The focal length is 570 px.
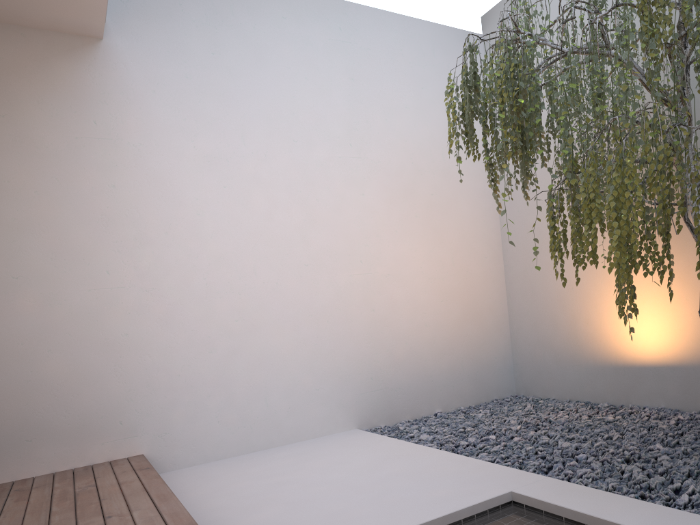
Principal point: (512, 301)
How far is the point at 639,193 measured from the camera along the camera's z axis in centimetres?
185

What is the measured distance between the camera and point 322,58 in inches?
165

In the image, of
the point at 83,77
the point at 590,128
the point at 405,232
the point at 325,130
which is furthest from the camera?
the point at 405,232

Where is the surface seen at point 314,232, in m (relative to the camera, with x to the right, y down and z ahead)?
(-1.41, -0.49, 4.08)

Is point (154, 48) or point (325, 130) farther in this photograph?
point (325, 130)

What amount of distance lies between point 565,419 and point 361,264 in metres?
1.89

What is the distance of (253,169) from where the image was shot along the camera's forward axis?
152 inches

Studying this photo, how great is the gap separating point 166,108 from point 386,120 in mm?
1496

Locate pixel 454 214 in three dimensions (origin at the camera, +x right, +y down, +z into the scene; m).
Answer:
(-0.49, -0.73, 4.82)

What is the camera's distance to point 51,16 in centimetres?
310

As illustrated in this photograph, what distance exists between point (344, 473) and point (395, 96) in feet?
9.75

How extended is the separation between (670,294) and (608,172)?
0.51 meters

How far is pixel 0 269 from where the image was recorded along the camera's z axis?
305 centimetres

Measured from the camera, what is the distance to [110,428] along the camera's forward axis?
3.29 meters

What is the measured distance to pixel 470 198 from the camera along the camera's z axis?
493 centimetres

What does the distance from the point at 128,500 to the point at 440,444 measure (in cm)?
163

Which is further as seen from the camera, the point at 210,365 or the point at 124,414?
the point at 210,365

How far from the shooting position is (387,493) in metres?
2.53

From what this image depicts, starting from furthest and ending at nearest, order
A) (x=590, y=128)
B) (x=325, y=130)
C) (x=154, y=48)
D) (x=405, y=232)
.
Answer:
(x=405, y=232)
(x=325, y=130)
(x=154, y=48)
(x=590, y=128)

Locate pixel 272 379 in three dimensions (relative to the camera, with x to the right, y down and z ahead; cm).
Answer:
(-159, 52, 385)

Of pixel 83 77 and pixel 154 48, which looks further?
pixel 154 48

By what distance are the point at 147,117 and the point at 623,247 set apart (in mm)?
3158

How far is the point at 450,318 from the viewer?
473 cm
